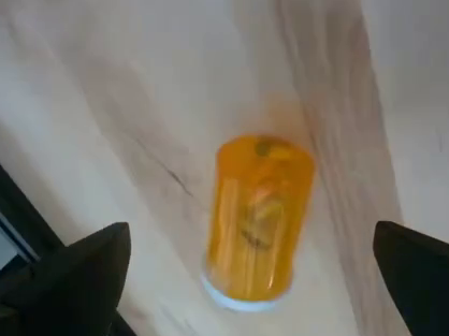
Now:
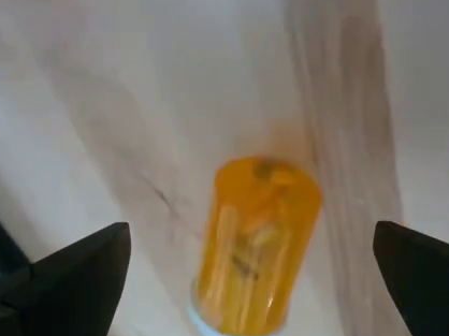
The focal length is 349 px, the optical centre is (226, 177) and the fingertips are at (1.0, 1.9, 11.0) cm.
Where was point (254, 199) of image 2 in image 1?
[255, 174]
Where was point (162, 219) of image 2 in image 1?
[177, 198]
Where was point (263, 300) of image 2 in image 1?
[268, 266]
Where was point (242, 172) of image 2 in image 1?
[242, 149]
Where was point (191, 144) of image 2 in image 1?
[197, 126]
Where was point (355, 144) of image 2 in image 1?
[346, 123]
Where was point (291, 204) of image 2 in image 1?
[289, 177]
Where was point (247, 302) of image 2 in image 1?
[253, 268]
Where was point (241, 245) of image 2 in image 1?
[245, 216]
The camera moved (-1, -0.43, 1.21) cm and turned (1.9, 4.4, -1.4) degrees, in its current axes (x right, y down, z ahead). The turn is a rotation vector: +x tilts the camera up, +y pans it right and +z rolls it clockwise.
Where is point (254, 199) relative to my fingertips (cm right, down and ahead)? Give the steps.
Match in image 1: (255, 174)
Lens distortion: small
With the camera's turn undone = (255, 174) rotated by (-1.9, -4.4, 1.4) degrees = (228, 186)
Parallax in x = 228 - 254 = -26 px
Pixels from centre = 228 - 226 = 2 px
Depth = (focal length * move right - pixels from centre * move ahead) / parallax = (349 * (-1) - 2 * 1.21) / (-26) = (-349 - 2.42) / (-26) = -351.42 / (-26) = 13.5 cm
Right of the camera = (x - centre x) * depth / focal length = (254 - 226) * 13.5 / 349 = 1.1 cm
Down from the camera = (y - centre y) * depth / focal length = (199 - 177) * 13.5 / 349 = 0.9 cm
From the fingertips = (right, down, depth) - fingertips = (1.1, 0.9, 13.5) - (1.0, 1.9, 11.0) = (0.1, -1.0, 2.5) cm
Between the fingers? no
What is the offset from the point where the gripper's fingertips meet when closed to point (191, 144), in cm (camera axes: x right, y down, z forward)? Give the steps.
Match in image 1: (197, 126)
Lens distortion: small
With the camera's turn undone = (197, 126) rotated by (-1.9, -4.4, 1.4) degrees = (171, 136)
Parallax in x = 171 - 191 = -20 px
Pixels from centre = 171 - 226 = -55 px
Depth = (focal length * move right - pixels from centre * move ahead) / parallax = (349 * (-1) - (-55) * 1.21) / (-20) = (-349 - (-66.55)) / (-20) = -282.45 / (-20) = 14.1 cm
Right of the camera = (x - centre x) * depth / focal length = (191 - 226) * 14.1 / 349 = -1.4 cm
Down from the camera = (y - centre y) * depth / focal length = (144 - 177) * 14.1 / 349 = -1.3 cm
From the fingertips = (right, down, depth) - fingertips = (-1.4, -1.3, 14.1) - (1.0, 1.9, 11.0) = (-2.4, -3.2, 3.1) cm
Between the fingers? no
